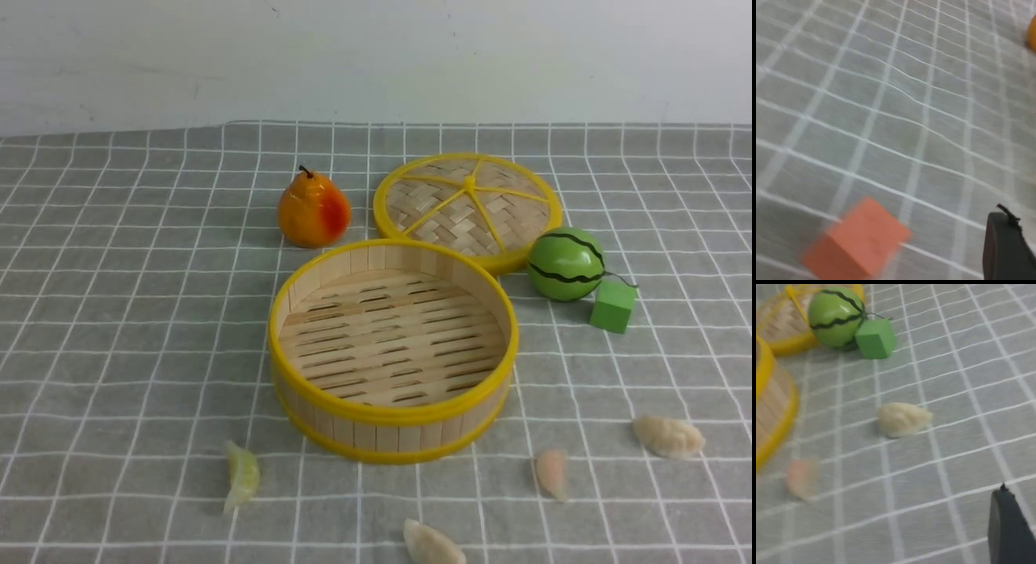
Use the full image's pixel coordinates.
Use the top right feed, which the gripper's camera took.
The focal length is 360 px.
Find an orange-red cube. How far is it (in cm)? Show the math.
Location: (858, 242)
Edge pixels: (832, 226), (880, 271)
Span in the image = √((880 - 832)² + (271 - 226)²) = 66 px
Real span ≈ 3.1 cm
Distance = focal length · real span / span in the image = 360 · 3.1 / 66 = 16.9 cm
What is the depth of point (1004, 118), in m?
0.425
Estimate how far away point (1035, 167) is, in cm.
39.7
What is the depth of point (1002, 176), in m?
0.355
